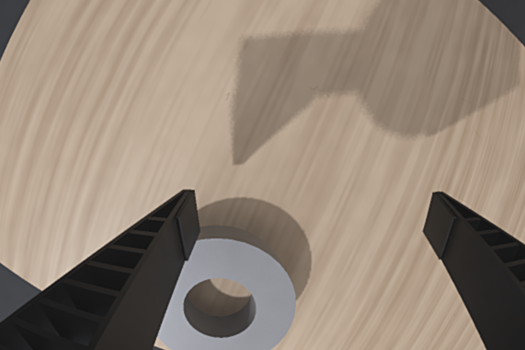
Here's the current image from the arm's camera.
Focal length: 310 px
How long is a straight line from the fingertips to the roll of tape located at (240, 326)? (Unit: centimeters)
7.2
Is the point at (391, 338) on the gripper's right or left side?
right
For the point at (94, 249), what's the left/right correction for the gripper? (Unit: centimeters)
10.3 left
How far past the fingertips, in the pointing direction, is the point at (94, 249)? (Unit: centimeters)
0.9
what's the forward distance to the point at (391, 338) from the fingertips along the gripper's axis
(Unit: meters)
0.021
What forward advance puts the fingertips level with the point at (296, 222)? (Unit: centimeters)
3.5
